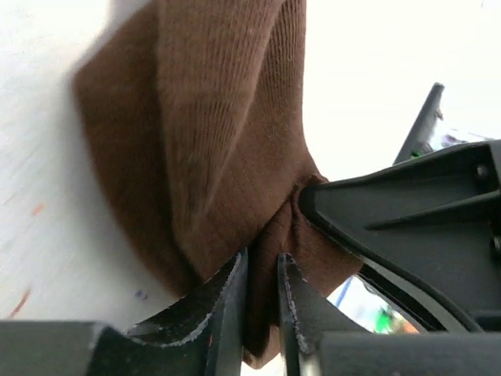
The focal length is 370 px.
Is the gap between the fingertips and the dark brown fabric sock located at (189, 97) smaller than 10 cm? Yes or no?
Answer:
Yes
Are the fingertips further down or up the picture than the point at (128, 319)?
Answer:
Up
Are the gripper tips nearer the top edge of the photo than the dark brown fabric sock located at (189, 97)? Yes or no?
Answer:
No
